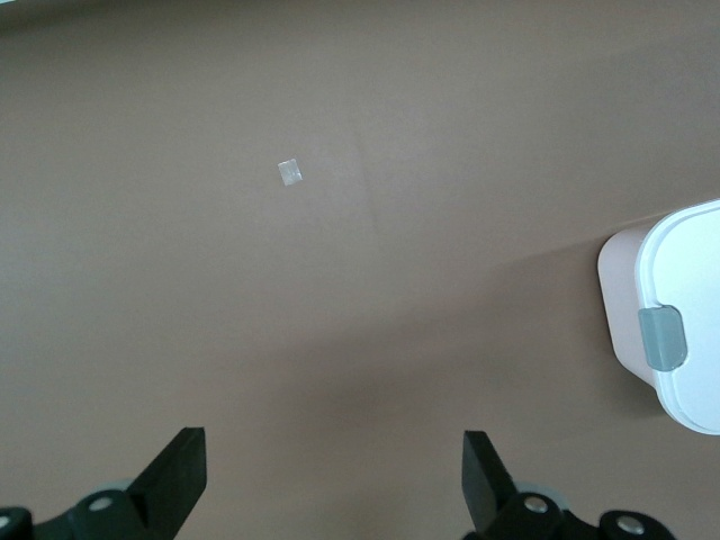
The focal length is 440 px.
fingertip-to-box at (674, 326) lateral offset = 31.9cm right.
